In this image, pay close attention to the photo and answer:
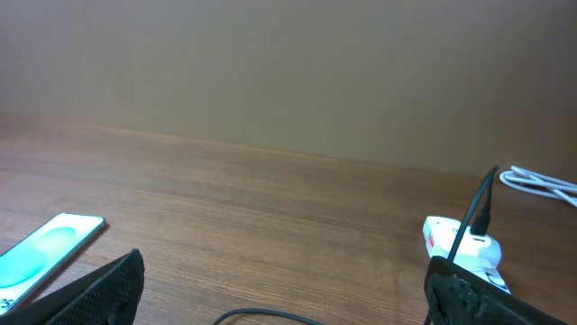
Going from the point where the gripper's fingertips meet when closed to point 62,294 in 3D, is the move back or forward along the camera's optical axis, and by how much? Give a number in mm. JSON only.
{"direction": "back", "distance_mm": 30}

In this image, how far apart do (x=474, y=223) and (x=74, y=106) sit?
84.4 centimetres

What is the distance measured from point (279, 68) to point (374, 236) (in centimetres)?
35.8

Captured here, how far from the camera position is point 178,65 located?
60.8 centimetres

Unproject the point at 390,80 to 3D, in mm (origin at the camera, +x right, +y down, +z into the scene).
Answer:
(196, -150, 543)

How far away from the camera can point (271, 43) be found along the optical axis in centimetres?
55.5

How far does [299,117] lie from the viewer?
1.995 feet

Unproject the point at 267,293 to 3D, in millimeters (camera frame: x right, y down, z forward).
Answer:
(-19, 139, 306)

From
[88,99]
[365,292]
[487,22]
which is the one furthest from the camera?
[88,99]

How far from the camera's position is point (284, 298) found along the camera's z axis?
303 millimetres

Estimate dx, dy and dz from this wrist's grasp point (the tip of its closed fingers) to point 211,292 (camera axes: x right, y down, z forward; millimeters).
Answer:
(-77, 101, 208)

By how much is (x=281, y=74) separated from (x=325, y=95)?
9.6 centimetres

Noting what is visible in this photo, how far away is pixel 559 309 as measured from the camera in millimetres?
314

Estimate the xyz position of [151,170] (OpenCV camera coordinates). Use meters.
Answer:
(-0.241, 0.015, 0.525)

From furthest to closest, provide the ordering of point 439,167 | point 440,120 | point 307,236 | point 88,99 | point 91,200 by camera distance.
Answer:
point 88,99
point 439,167
point 440,120
point 91,200
point 307,236

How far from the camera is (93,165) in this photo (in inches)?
20.78

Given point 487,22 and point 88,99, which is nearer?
point 487,22

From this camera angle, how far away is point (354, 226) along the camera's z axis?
0.420 meters

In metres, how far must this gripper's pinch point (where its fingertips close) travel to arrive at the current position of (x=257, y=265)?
0.262

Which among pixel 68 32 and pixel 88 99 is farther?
pixel 88 99

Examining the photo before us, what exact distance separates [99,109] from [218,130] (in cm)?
30.2

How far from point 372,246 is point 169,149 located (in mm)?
444

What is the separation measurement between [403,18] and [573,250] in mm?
428

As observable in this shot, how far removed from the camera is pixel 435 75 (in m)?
0.524

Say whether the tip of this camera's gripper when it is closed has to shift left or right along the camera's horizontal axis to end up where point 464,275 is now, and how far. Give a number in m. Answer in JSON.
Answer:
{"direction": "right", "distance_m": 0.048}

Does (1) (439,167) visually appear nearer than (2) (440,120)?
No

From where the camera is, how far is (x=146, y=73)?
631 mm
